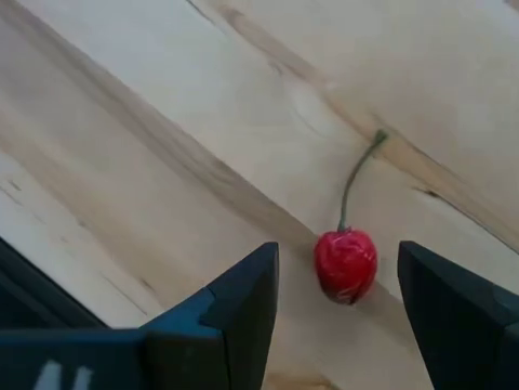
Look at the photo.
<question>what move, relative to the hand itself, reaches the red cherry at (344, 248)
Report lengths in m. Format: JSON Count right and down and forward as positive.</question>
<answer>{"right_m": 0.001, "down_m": -0.001, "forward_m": 0.004}</answer>
